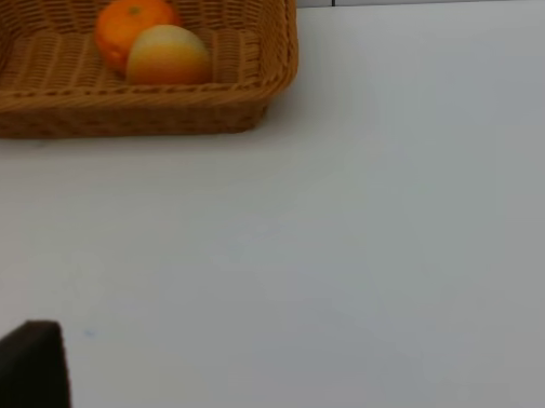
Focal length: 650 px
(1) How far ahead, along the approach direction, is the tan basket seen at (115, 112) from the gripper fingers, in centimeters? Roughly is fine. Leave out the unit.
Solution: 39
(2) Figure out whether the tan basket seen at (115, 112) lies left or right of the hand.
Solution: left
